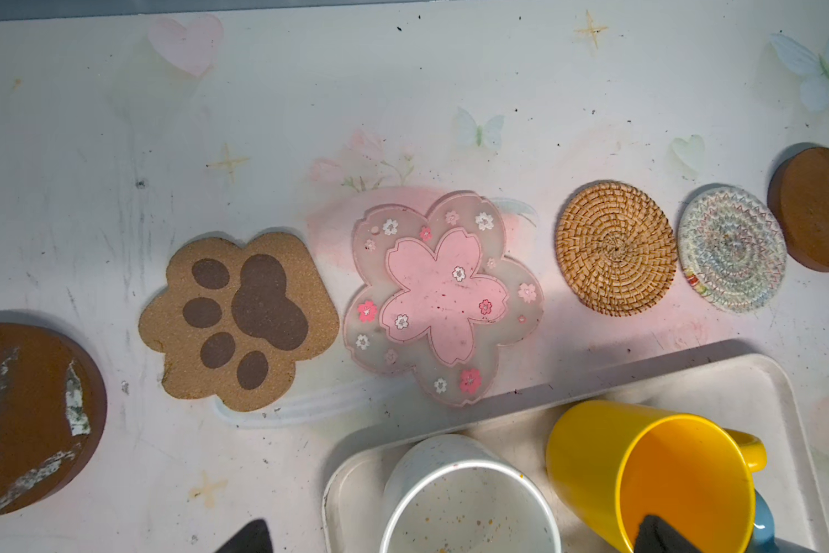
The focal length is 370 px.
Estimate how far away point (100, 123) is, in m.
0.265
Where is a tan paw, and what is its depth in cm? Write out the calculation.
Location: (239, 319)
Edge pixels: (200, 239), (273, 401)
Span in pixels = √((273 − 200)² + (401 − 239)²) = 178 px
True span ≈ 11.9 cm
Depth = focal length × true span / span in pixels = 370 × 11.9 / 178 = 24.7 cm
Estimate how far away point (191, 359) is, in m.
0.252
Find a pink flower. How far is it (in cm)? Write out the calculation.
Location: (443, 295)
Edge pixels: (401, 341), (479, 241)
Span in pixels = √((479 − 401)² + (341 − 241)²) = 127 px
True span ≈ 9.5 cm
Depth = focal length × true span / span in pixels = 370 × 9.5 / 127 = 27.7 cm
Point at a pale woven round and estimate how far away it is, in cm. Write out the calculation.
Location: (732, 246)
Edge pixels: (689, 200), (772, 298)
Span in pixels = √((772 − 689)² + (298 − 200)²) = 128 px
True span ≈ 10.9 cm
Depth = focal length × true span / span in pixels = 370 × 10.9 / 128 = 31.5 cm
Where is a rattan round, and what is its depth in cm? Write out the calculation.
Location: (614, 246)
Edge pixels: (584, 185), (646, 309)
Span in pixels = √((646 − 584)² + (309 − 185)²) = 139 px
True span ≈ 11.0 cm
Depth = focal length × true span / span in pixels = 370 × 11.0 / 139 = 29.3 cm
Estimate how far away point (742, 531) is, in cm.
19.4
